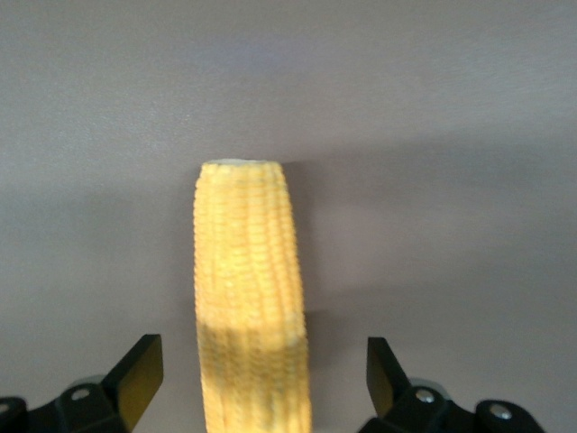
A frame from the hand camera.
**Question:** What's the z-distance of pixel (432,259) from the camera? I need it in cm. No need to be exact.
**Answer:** ~18 centimetres

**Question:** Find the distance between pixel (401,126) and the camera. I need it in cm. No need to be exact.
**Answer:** ~17 centimetres

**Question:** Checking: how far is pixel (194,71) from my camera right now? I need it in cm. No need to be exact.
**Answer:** ~16 centimetres

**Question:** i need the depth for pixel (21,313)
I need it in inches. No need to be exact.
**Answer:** ~7 inches

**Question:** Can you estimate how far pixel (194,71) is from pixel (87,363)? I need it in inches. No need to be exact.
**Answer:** ~7 inches

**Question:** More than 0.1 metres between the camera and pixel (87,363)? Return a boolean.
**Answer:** true

